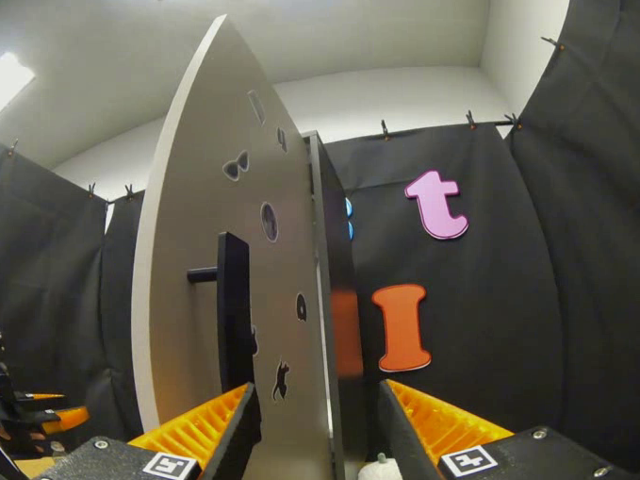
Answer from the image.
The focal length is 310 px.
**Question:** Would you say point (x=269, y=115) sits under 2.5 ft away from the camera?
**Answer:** Yep.

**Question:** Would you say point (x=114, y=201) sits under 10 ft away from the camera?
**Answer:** Yep.

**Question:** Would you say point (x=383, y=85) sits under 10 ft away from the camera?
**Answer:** Yep.

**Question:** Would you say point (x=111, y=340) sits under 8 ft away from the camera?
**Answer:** Yep.

